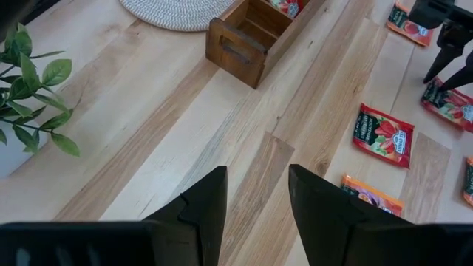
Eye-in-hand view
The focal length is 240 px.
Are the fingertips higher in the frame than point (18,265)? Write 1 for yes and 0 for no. 1
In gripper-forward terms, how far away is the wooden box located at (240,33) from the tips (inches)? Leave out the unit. 6.8
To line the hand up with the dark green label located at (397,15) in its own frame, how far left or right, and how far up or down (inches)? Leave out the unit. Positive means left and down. [-9.7, -4.2]
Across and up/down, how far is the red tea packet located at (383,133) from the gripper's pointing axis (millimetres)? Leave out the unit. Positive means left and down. [-172, 45]
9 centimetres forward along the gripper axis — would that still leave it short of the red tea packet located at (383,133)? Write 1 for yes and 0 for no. 1
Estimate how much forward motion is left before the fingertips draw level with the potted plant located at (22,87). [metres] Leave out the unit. 0.084
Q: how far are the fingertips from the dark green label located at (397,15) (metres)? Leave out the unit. 0.426
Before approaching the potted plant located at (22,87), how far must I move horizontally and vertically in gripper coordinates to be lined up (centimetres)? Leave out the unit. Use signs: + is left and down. [17.4, -2.8]
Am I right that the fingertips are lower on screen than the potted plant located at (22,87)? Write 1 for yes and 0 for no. 1
